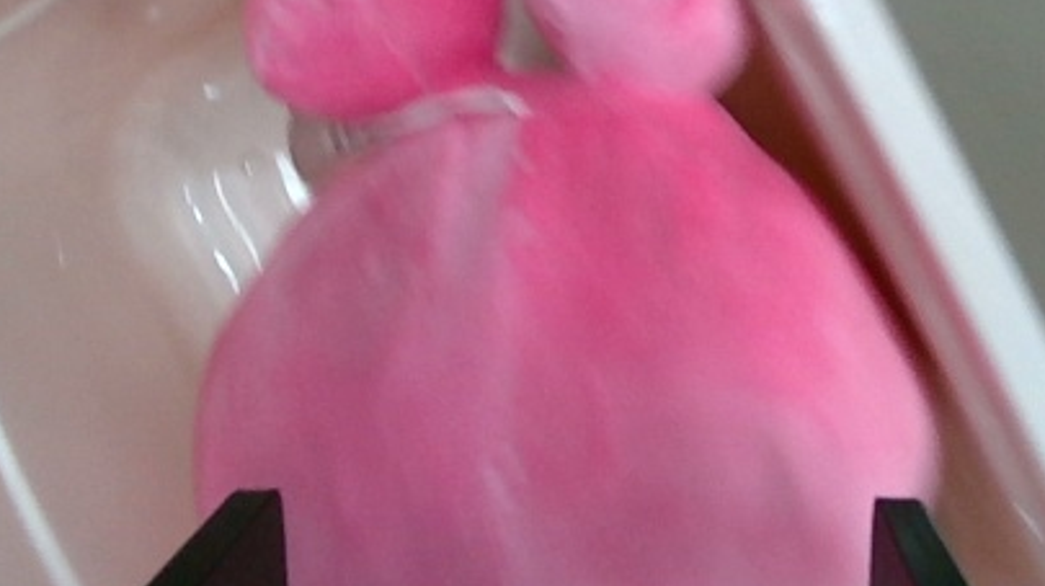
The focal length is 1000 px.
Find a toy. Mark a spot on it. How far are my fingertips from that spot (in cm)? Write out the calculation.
Where the fingertips would meet: pixel (588, 522), depth ~ 16.4 cm
Toy: pixel (571, 385), depth ~ 18.7 cm
Forward = object depth - fingertip depth = 18.7 - 16.4 = 2.3 cm
Right of the fingertips ~ -0.5 cm
Down from the fingertips ~ -1.7 cm
Total distance = sqrt(forward**2 + right**2 + down**2) = sqrt(2.3**2 + (-0.5)**2 + (-1.7)**2) = 2.9 cm
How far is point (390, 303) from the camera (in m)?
0.193
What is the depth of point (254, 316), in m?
0.206
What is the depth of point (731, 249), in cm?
19.6
